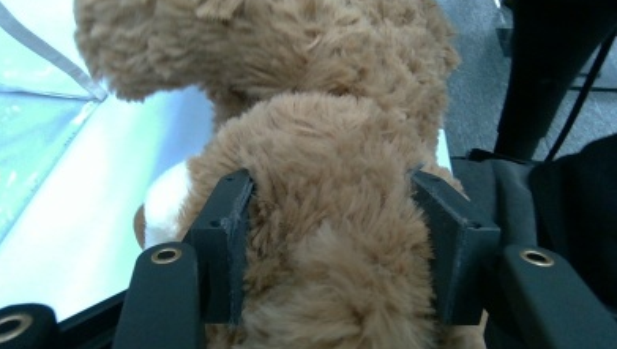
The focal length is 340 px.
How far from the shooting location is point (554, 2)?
31.9 centimetres

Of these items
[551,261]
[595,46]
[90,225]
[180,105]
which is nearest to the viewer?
[551,261]

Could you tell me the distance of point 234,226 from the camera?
3.06 inches

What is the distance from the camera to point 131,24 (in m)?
0.124

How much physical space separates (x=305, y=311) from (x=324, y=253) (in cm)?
1.4

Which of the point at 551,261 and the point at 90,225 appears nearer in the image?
the point at 551,261

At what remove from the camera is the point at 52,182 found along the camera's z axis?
0.234 meters

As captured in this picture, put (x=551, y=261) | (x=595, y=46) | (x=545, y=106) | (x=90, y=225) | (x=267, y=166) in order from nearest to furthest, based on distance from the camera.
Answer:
(x=551, y=261)
(x=267, y=166)
(x=90, y=225)
(x=595, y=46)
(x=545, y=106)

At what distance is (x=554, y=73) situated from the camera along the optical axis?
0.385 m

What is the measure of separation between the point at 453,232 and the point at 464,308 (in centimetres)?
1.7

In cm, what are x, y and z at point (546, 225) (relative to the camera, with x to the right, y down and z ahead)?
(19.5, 4.1, 28.5)

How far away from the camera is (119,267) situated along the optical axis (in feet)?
0.655

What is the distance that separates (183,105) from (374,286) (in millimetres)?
236

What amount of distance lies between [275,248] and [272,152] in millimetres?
28

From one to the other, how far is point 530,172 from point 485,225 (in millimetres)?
325

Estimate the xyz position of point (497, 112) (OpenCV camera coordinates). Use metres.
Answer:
(0.603, -0.197, 1.103)

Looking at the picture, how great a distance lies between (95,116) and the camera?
0.267 m

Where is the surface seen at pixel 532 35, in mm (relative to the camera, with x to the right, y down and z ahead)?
(231, -144, 357)

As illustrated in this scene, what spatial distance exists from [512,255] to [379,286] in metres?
0.028

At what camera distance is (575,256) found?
0.262 meters

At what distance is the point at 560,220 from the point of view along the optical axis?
11.15 inches

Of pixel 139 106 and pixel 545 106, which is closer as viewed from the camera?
pixel 139 106

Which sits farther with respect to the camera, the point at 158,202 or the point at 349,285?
the point at 158,202
